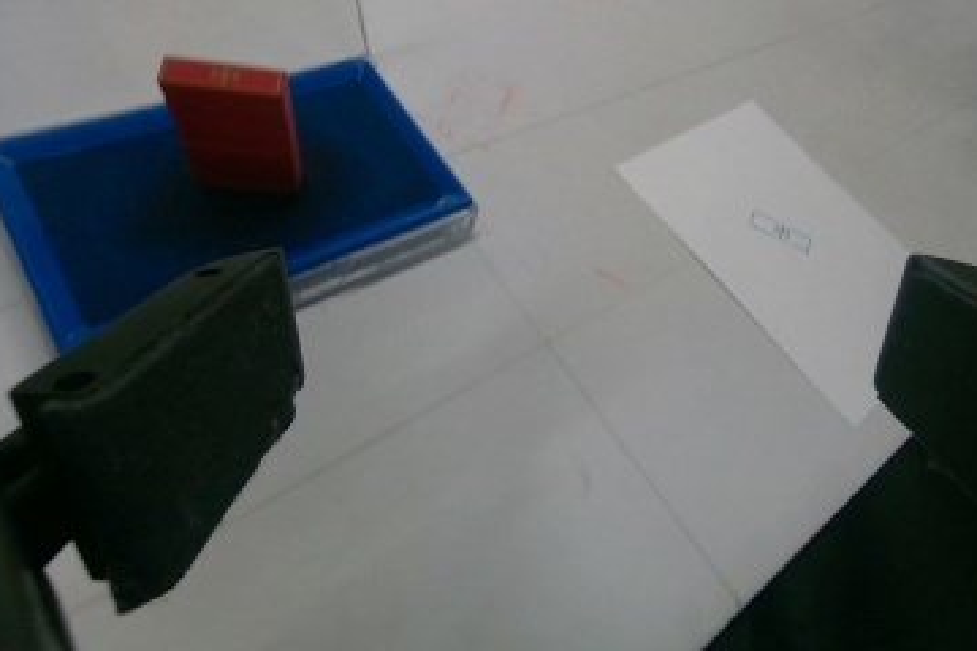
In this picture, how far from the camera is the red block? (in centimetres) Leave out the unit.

16.6

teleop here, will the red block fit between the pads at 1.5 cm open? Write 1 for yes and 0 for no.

0

